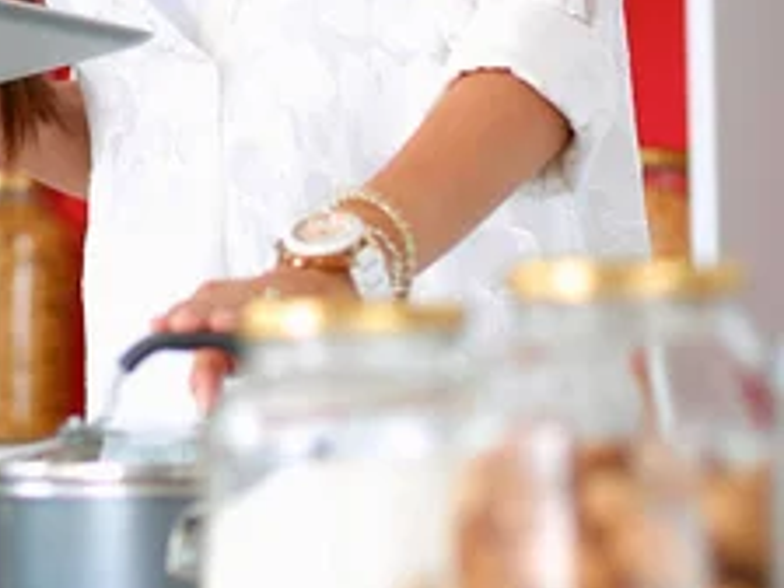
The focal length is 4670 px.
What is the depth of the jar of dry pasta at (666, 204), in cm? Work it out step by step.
Edge pixels: (664, 149), (669, 259)
Real size ≈ 9.2 cm
Apparent size = √((669 − 664)² + (259 − 149)²) = 110 px
Depth = focal length × real size / apparent size = 4670 × 9.2 / 110 = 390.6 cm
